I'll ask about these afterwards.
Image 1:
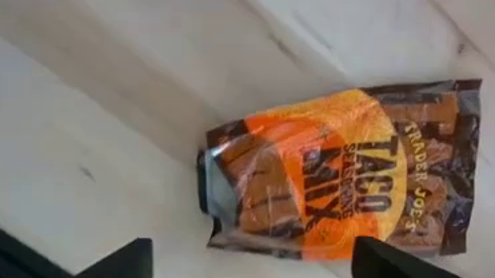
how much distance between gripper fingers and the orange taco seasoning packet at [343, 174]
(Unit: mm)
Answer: 90
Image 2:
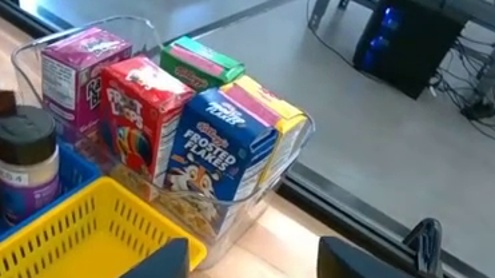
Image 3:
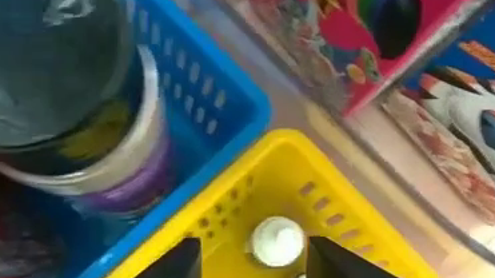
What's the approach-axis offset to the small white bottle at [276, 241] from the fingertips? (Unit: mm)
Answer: 32
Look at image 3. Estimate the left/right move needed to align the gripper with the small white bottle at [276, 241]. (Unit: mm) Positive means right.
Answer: 7
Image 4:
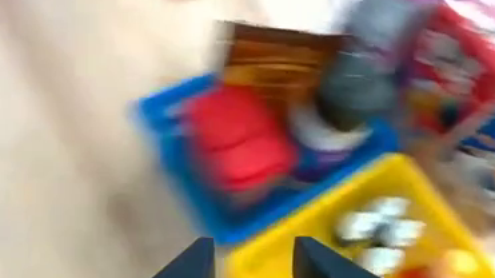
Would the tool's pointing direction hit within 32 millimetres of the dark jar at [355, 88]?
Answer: nope
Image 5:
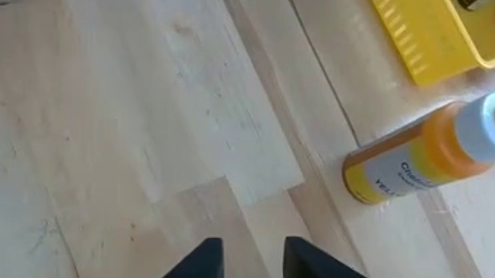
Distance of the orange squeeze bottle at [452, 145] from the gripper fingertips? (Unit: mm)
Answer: 120
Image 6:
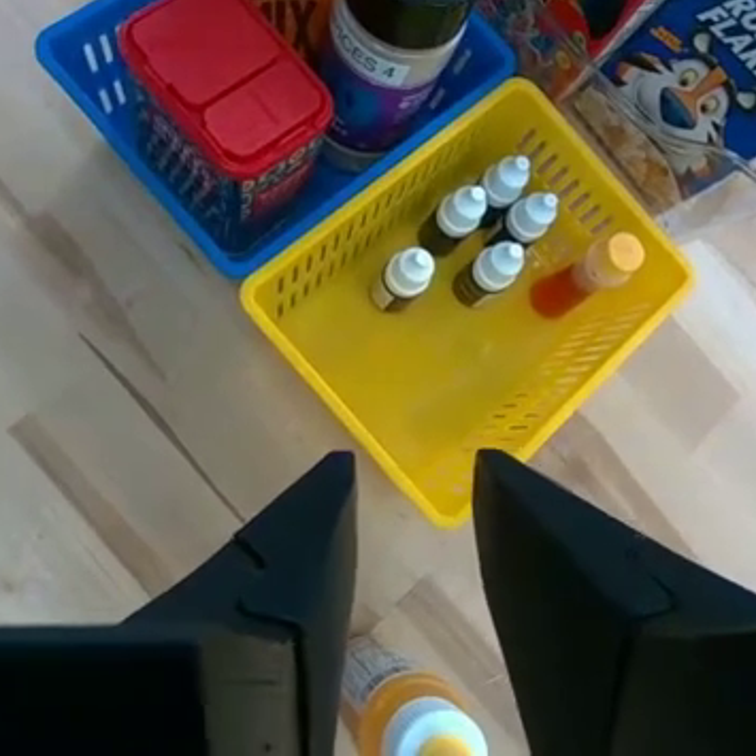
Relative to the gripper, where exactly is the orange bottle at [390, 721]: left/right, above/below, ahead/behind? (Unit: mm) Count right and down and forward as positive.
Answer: -3, 108, 54
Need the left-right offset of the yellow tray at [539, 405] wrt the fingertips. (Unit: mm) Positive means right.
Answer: 58
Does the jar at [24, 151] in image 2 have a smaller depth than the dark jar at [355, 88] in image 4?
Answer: nope
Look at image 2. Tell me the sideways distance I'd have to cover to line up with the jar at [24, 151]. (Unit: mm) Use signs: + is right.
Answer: -149
